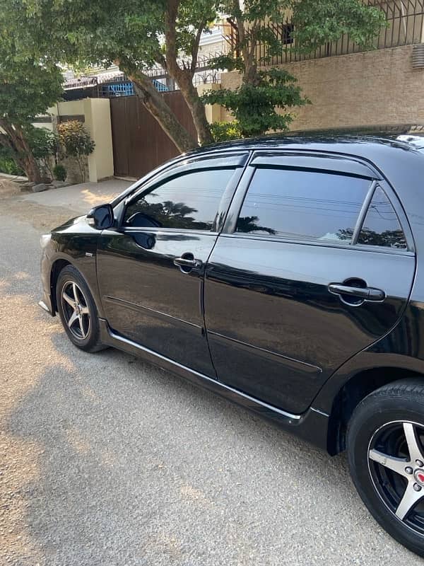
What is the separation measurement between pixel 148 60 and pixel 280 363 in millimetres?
7042

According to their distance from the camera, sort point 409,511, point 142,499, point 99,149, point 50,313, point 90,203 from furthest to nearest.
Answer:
point 99,149 → point 90,203 → point 50,313 → point 142,499 → point 409,511

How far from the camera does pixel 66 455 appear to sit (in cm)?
299

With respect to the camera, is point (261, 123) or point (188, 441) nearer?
point (188, 441)

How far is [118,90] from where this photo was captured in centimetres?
1688

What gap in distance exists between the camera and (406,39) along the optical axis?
356 inches

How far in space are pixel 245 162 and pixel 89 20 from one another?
5461 mm

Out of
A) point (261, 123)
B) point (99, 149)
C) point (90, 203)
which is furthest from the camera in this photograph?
point (99, 149)

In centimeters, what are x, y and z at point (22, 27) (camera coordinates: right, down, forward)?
(-277, -372, 737)

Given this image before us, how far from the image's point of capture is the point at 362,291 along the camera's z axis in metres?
2.20

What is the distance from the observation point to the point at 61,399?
3.61 meters

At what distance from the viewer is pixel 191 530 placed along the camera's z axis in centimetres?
242

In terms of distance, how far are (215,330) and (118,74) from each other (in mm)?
21515

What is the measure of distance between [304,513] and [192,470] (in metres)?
0.67

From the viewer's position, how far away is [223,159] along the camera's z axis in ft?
10.1

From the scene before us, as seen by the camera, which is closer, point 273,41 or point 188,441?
point 188,441

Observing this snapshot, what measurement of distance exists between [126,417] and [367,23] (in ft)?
22.7

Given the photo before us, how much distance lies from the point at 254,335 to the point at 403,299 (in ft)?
2.86

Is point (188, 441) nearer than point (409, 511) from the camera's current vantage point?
No

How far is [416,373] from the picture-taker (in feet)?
7.04

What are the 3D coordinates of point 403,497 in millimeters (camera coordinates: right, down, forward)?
(837, 932, 2201)

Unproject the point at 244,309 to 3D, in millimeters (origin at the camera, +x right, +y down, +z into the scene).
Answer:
(177, 143, 2717)

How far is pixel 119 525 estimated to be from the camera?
8.09 feet
